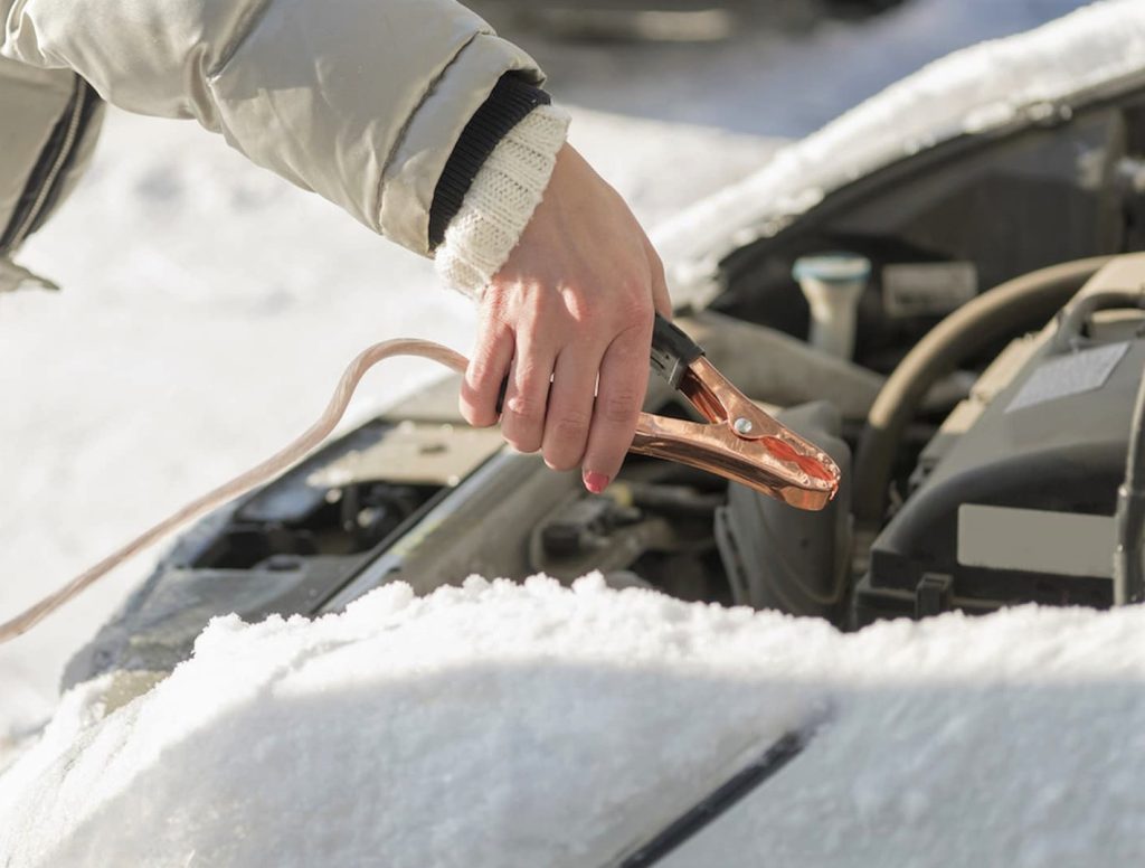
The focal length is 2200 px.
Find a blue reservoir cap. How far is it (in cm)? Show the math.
Position in the image: (831, 269)
Opposite edges: (792, 269), (869, 267)
Span in the image = √((869 − 792)² + (269 − 267)²) = 77 px
True span ≈ 4.7 cm
Depth = focal length × true span / span in the image = 2200 × 4.7 / 77 = 134.3 cm
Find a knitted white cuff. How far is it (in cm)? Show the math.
Position in the image: (501, 201)
Opposite edges: (452, 286), (556, 107)
Span in the image = √((556 − 452)² + (286 − 107)²) = 207 px
True span ≈ 7.2 cm
Depth = focal length × true span / span in the image = 2200 × 7.2 / 207 = 76.5 cm
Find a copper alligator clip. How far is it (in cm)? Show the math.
Position in the image: (730, 431)
Opposite edges: (653, 369), (826, 501)
Span in the image = √((826 − 653)² + (501 − 369)²) = 218 px
True span ≈ 8.4 cm
Depth = focal length × true span / span in the image = 2200 × 8.4 / 218 = 84.8 cm
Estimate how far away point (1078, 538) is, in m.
0.902
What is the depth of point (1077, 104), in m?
1.372
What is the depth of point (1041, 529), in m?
0.908
